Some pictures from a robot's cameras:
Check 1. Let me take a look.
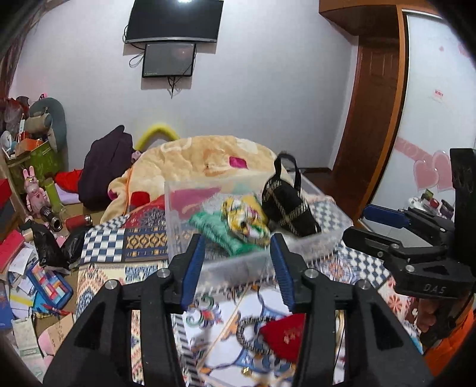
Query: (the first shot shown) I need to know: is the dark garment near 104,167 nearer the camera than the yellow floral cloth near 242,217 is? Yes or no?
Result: No.
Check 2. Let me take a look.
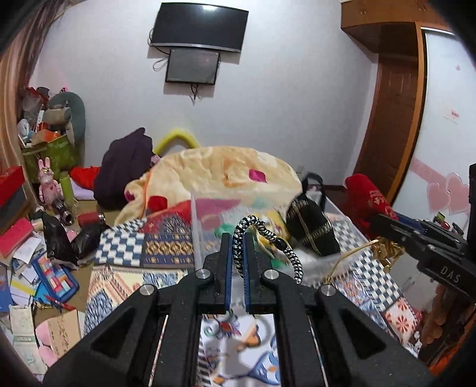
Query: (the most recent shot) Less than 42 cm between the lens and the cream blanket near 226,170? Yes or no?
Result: No.
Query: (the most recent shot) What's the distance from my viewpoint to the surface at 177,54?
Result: Measured from the camera, the surface at 177,54 is 104.5 cm away.
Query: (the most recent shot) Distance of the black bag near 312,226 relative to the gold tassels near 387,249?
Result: The estimated distance from the black bag near 312,226 to the gold tassels near 387,249 is 11.9 cm.
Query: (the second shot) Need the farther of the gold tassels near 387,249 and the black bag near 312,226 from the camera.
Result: Of the two, the gold tassels near 387,249 and the black bag near 312,226, the farther is the black bag.
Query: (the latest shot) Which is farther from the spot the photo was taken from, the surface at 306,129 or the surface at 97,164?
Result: Out of the surface at 306,129 and the surface at 97,164, the one further from the camera is the surface at 306,129.
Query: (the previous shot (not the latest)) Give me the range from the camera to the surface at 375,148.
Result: From where the picture was taken, the surface at 375,148 is about 159.8 cm away.
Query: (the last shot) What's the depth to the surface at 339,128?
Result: Along the camera's viewing axis, the surface at 339,128 is 182.1 cm out.
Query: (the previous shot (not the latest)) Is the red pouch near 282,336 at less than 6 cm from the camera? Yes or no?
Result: No.
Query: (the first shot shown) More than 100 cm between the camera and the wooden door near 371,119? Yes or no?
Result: Yes.
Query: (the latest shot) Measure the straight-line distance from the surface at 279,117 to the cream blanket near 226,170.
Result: The direct distance between the surface at 279,117 and the cream blanket near 226,170 works out to 110.1 cm.
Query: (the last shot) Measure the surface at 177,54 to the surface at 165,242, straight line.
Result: Measured in 3D, the distance from the surface at 177,54 to the surface at 165,242 is 141.0 cm.
